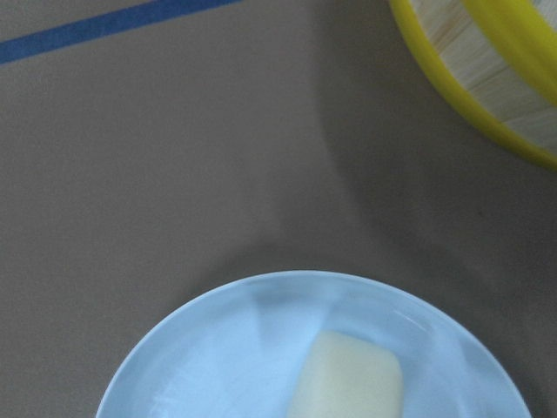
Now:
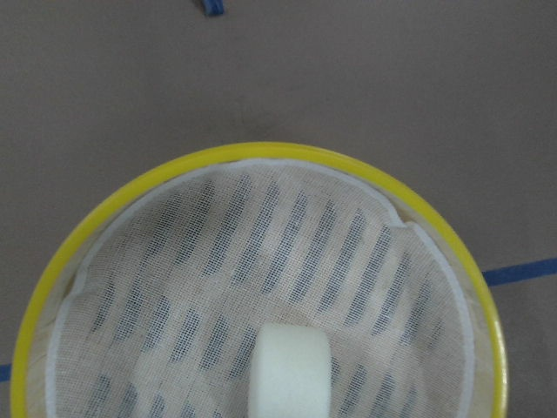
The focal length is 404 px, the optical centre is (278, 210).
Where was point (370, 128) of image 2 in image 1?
out of view
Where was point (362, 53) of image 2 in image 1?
out of view
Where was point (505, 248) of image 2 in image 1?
out of view
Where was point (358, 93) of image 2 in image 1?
out of view
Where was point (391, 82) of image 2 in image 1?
out of view
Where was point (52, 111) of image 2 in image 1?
out of view
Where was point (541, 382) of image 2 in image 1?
out of view
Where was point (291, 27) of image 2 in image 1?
out of view
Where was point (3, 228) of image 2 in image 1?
out of view
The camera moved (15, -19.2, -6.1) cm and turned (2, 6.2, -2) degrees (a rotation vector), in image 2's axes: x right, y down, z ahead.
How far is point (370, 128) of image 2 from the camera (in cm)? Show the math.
In image 1: out of view, so can't triangulate
Depth by eye: about 23.9 cm
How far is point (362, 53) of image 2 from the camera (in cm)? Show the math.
In image 1: out of view, so can't triangulate
Depth by eye: about 23.7 cm
